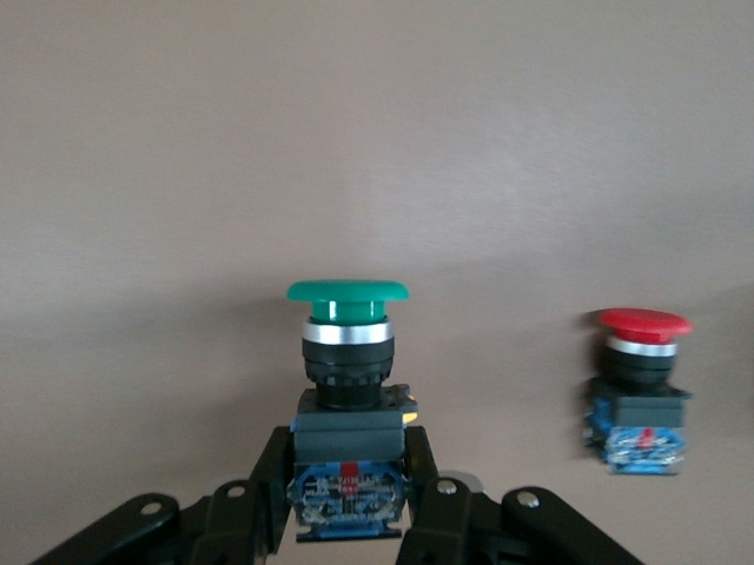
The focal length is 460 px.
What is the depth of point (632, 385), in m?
0.221
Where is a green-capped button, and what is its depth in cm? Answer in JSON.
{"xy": [342, 303], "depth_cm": 14.1}
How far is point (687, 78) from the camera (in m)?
0.230
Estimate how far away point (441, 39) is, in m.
0.228
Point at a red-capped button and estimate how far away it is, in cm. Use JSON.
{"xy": [640, 326], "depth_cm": 21.1}
